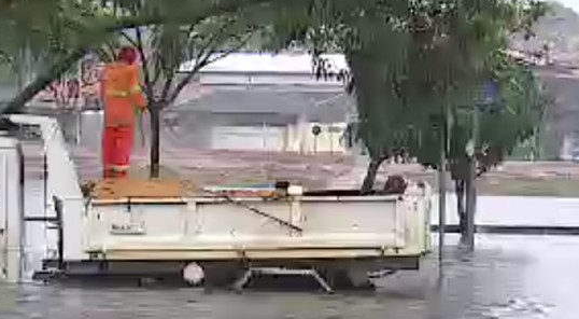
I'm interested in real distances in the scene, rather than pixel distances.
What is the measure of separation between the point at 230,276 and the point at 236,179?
9357 millimetres

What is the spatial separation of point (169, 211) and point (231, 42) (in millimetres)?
18231

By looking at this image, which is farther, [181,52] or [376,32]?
[181,52]

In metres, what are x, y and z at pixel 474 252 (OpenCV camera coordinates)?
(2.90, 1.47, 33.00)

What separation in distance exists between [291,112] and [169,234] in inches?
1415

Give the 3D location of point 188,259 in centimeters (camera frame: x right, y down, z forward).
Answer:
(-111, 110, 2305)

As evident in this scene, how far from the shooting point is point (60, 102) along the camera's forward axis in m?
48.2

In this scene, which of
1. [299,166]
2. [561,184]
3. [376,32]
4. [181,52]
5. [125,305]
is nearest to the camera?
[125,305]

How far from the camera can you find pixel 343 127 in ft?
150

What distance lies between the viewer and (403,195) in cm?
2285

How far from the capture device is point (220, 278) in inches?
919

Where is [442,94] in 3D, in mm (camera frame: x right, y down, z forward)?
(2102, -892, 28824)

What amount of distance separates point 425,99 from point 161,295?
8.15 meters

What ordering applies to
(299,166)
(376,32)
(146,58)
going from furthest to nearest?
(299,166) > (146,58) > (376,32)

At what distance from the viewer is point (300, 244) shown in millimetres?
22916

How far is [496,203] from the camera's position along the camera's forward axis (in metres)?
58.6

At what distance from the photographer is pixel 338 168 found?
159 ft

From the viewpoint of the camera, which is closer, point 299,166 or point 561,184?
point 299,166

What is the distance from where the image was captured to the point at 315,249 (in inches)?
902

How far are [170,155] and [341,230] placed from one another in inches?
1121

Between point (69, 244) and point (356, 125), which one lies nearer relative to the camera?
point (69, 244)

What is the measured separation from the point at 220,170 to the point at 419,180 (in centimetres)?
1952

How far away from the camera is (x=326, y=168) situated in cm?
4873
